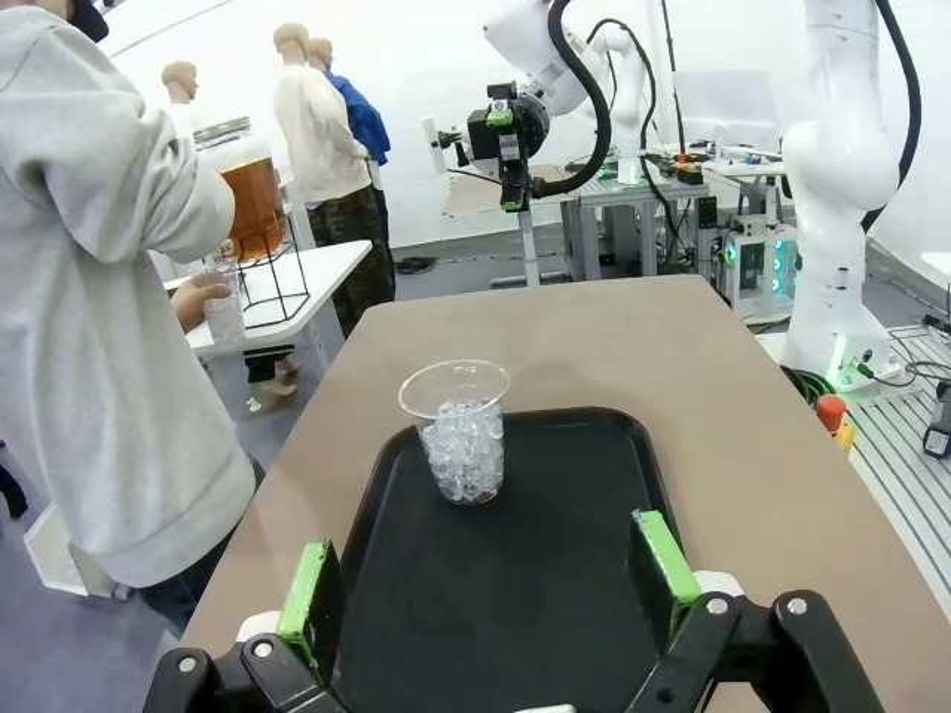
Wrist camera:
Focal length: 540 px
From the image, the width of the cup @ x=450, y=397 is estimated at 7.2 centimeters.
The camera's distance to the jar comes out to 82.3 centimeters.
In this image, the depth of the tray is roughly 36.7 centimeters.
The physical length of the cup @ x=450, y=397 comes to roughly 12.1 centimeters.
